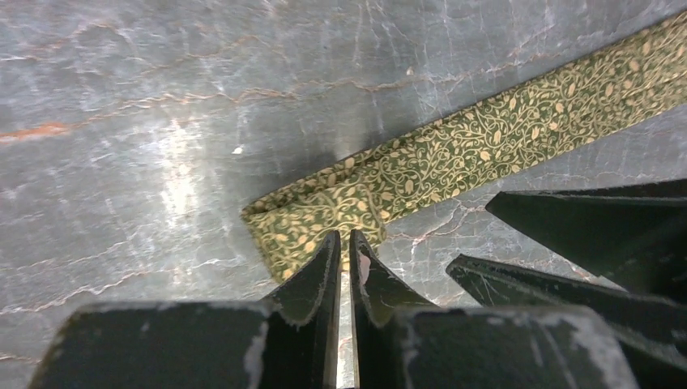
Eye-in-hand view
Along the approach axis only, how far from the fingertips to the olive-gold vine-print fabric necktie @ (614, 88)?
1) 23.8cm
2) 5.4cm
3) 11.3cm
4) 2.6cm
3
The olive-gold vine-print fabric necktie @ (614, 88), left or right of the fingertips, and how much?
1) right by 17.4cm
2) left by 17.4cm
1
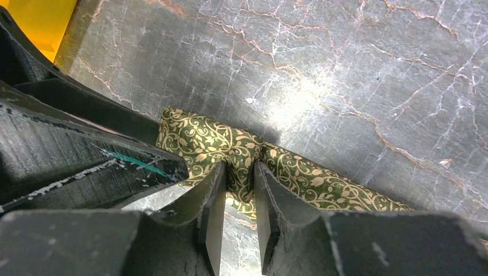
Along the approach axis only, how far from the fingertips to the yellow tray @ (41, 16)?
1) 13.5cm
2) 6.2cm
1
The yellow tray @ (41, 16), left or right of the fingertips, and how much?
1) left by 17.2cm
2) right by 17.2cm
1
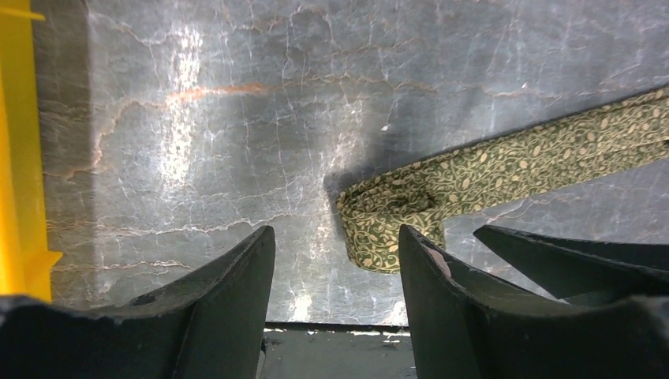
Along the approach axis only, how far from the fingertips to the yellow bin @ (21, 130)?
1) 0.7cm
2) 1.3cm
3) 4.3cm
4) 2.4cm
3
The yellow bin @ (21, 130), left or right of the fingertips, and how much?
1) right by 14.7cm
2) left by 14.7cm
2
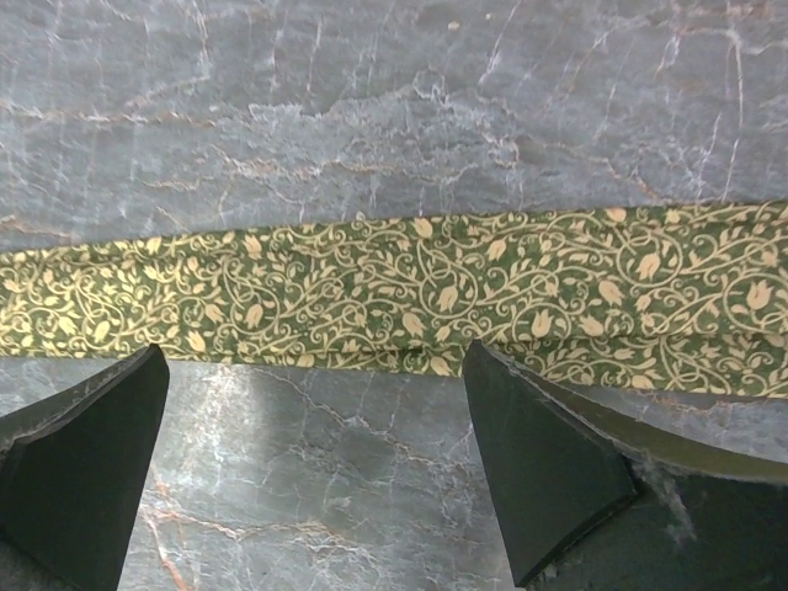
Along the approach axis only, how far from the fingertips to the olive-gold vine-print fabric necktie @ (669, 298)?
1.5cm
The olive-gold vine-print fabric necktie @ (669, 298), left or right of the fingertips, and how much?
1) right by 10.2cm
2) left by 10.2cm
1
